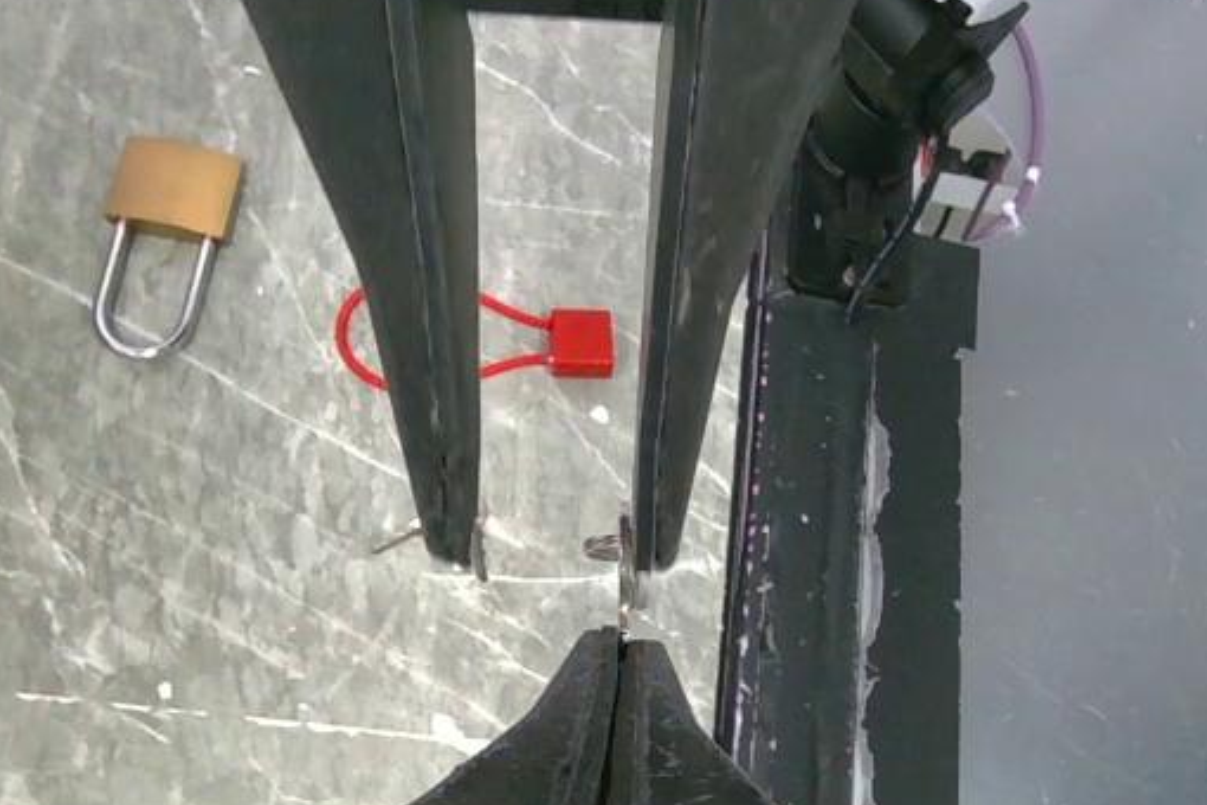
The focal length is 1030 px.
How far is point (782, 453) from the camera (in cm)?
54.4
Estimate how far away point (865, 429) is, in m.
0.555
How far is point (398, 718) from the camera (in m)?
0.477
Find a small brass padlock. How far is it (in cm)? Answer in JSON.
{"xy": [176, 183], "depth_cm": 50.5}
